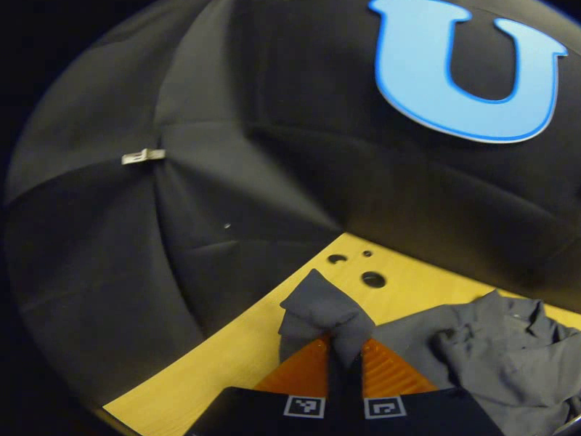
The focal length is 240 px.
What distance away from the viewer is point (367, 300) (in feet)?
1.288

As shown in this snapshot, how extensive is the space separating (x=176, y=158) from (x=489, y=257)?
73.3 centimetres

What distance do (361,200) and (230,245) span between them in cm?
35.6

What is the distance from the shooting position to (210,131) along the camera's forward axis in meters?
0.506

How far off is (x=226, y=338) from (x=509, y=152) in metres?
0.557

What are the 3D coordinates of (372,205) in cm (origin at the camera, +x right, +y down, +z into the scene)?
(16.4, -3.1, 45.0)

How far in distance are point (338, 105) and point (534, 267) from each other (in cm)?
52.5

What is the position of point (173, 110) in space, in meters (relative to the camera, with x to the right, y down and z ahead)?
(-0.300, -0.290, 0.453)

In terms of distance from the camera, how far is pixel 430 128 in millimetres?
289

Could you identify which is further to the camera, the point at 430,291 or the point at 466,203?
the point at 430,291

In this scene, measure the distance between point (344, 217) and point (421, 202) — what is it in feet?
0.632

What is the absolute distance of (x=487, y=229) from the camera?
30.3cm

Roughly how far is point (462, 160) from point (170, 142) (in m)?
0.604

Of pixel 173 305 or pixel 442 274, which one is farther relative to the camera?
pixel 173 305

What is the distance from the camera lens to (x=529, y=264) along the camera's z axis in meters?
0.259

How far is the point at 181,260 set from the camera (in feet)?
1.865

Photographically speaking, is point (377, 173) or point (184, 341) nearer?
point (377, 173)

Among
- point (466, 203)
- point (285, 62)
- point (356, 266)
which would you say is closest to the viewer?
point (466, 203)

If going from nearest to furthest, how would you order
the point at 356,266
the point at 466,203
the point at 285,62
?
the point at 466,203 < the point at 285,62 < the point at 356,266

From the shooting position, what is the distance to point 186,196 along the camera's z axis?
0.534 m

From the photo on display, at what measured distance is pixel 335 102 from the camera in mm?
366

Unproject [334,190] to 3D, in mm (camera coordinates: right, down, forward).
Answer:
(92, -67, 488)

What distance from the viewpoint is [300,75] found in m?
0.374
